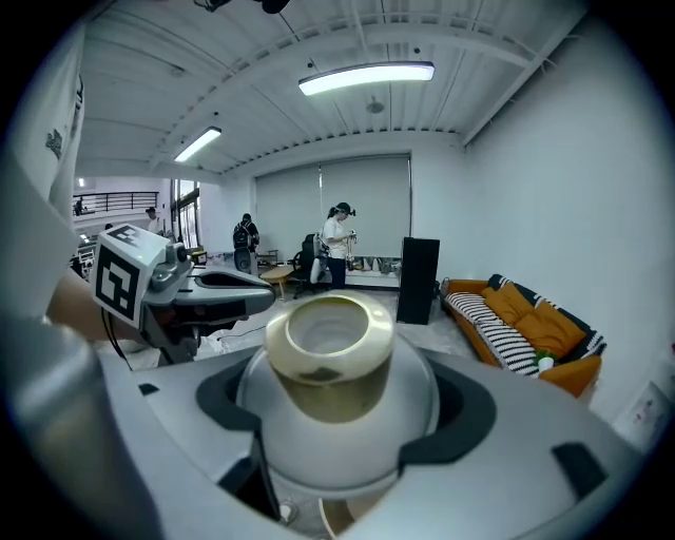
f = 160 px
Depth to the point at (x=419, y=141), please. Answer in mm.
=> 2243 mm
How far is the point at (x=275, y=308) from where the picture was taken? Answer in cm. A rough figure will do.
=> 247 cm
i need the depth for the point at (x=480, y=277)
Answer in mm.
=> 2063 mm
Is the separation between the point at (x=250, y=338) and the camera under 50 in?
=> No
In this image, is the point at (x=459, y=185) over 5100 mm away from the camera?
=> No
